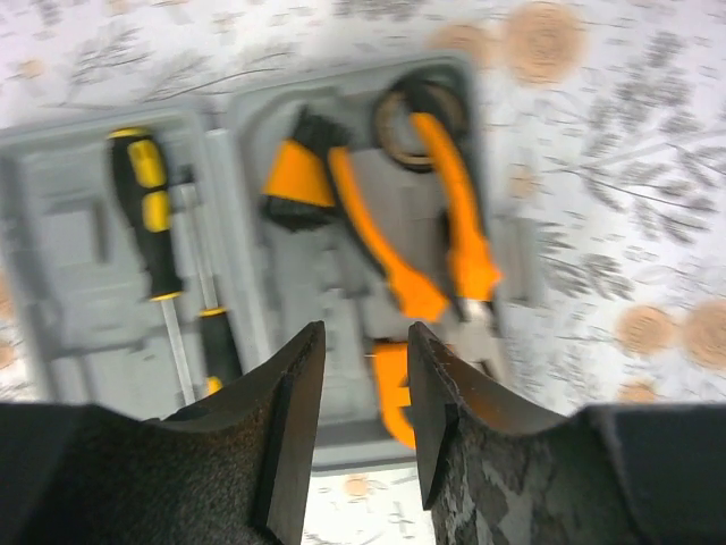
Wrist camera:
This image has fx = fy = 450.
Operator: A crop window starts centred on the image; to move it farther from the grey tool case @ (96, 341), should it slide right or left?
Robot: right
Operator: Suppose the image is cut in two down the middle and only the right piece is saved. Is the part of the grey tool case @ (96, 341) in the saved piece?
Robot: no
